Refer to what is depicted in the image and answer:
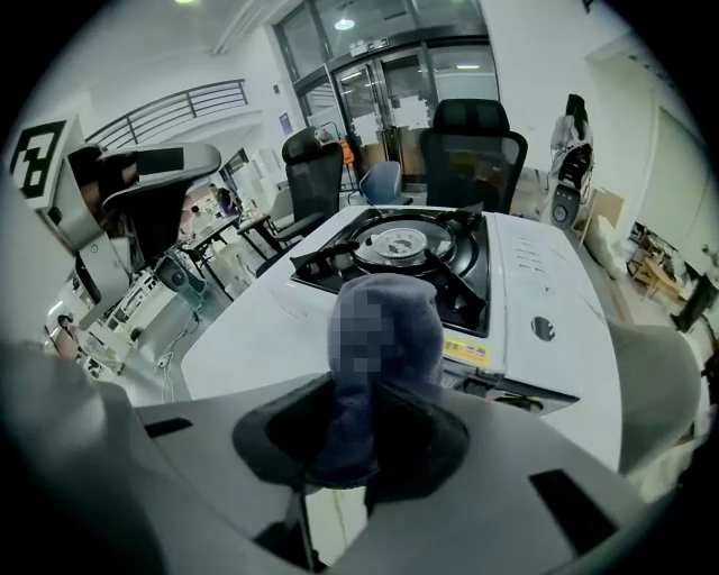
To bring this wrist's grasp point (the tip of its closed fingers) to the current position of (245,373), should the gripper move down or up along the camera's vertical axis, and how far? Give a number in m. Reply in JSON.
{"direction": "down", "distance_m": 0.070}

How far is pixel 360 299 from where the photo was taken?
0.342 feet

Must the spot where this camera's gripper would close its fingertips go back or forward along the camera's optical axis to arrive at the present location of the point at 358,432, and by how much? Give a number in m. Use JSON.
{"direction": "back", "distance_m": 0.019}

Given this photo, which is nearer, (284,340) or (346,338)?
(346,338)

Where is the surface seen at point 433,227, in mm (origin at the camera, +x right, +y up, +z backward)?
(105, 87, -208)

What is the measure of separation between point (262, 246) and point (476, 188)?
275.4cm

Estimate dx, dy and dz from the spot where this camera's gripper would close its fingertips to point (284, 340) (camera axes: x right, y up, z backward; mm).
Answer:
(-101, -22, -137)

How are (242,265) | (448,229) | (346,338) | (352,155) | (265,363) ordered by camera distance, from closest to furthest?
1. (346,338)
2. (448,229)
3. (265,363)
4. (242,265)
5. (352,155)

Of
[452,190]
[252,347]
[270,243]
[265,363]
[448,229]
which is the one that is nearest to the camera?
[448,229]

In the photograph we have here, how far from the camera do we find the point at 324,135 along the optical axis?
2.40 metres

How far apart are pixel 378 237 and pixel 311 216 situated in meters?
0.58

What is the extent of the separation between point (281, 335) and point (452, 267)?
253mm

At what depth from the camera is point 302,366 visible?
0.680ft

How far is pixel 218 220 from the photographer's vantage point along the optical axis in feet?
4.97

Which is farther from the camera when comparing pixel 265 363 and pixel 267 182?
pixel 267 182

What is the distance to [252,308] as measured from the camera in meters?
0.32

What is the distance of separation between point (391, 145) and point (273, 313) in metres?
3.38

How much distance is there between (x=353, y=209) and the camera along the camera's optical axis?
0.57 metres

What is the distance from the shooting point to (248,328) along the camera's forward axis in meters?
0.28

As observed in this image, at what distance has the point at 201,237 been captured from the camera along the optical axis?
4.567 feet

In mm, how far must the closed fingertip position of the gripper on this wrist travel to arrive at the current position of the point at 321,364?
109

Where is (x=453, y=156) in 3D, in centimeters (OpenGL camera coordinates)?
(47.4, 65.4, -62.2)

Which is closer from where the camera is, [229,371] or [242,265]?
[229,371]

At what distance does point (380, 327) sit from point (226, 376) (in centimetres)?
27.6

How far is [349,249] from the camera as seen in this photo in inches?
7.75

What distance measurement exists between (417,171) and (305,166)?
2531 mm

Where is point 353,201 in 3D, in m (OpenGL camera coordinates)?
(-0.036, 1.789, -3.124)
